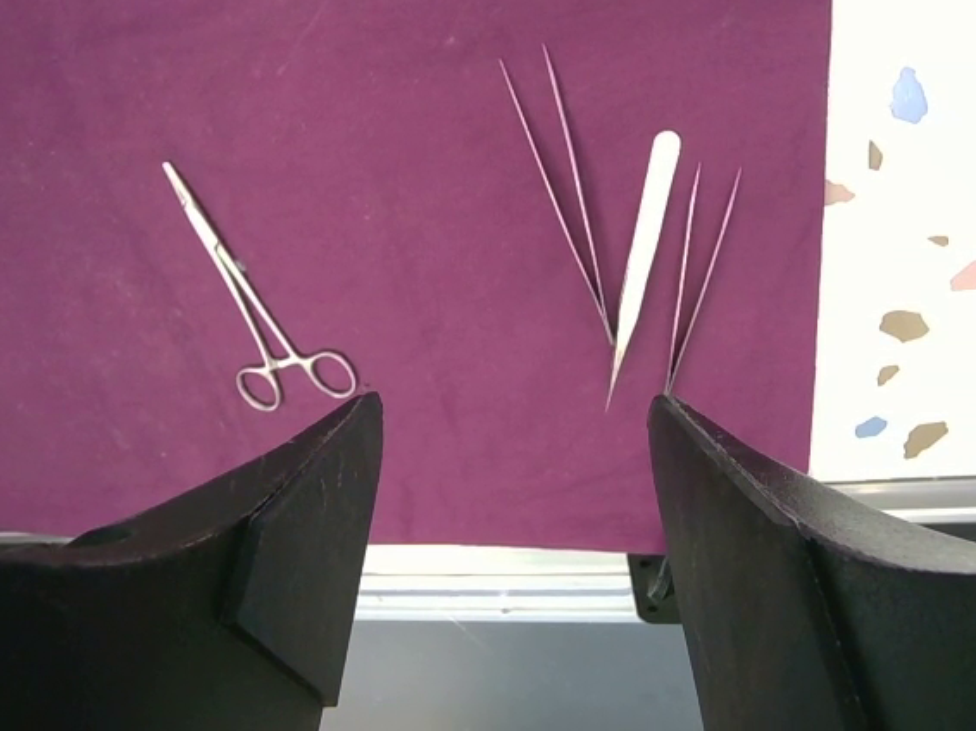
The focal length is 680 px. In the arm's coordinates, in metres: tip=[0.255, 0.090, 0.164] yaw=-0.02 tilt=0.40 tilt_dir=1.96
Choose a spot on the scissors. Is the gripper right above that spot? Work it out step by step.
Scissors: at (228, 269)
Spot straight below the gripper: (578, 192)
Offset right in the picture ≈ -0.168 m
Offset up in the picture ≈ -0.048 m
Picture right, in the arm's axes = (cos(yaw), sin(yaw)) = (cos(-0.02), sin(-0.02)) = (1.000, -0.020)
Picture up, in the arm's axes = (-sin(yaw), cos(yaw)) = (0.020, 1.000)
Move = offset right × picture right + offset up × picture up = -0.168 × (1.000, -0.020) + (-0.048) × (0.020, 1.000) = (-0.169, -0.045) m
Goal = tip + move = (0.255, 0.090) + (-0.169, -0.045) = (0.086, 0.045) m
Length of the move = √((-0.169)² + (-0.045)²) = 0.175 m
Lined up (within 0.02 m)? 0.175 ≥ 0.02, so no
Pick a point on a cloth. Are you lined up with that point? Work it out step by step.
Cloth: at (297, 50)
Spot straight below the gripper: (578, 192)
Offset right in the picture ≈ -0.114 m
Offset up in the picture ≈ 0.053 m
Picture right, in the arm's axes = (cos(yaw), sin(yaw)) = (cos(-0.02), sin(-0.02)) = (1.000, -0.020)
Picture up, in the arm's axes = (-sin(yaw), cos(yaw)) = (0.020, 1.000)
Move = offset right × picture right + offset up × picture up = -0.114 × (1.000, -0.020) + 0.053 × (0.020, 1.000) = (-0.113, 0.055) m
Goal = tip + move = (0.255, 0.090) + (-0.113, 0.055) = (0.142, 0.145) m
Length of the move = √((-0.113)² + 0.055²) = 0.126 m
Lined up (within 0.02 m)? 0.126 ≥ 0.02, so no
